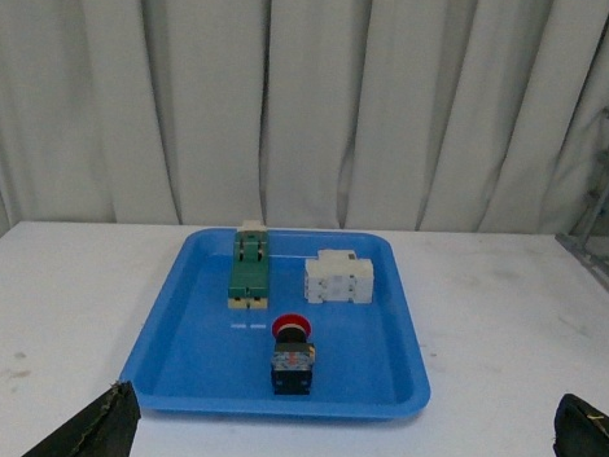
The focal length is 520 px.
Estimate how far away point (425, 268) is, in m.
0.683
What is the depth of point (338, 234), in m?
0.699
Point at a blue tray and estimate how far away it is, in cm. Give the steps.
Position in the image: (178, 347)
Opposite edges: (147, 319), (414, 329)
Size in pixels = sqrt((414 - 147)^2 + (329 - 319)^2) = 267 px
Real size ≈ 27.0 cm
Distance = focal length * real size / size in pixels = 520 * 27.0 / 267 = 52.6 cm
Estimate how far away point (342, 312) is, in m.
0.593
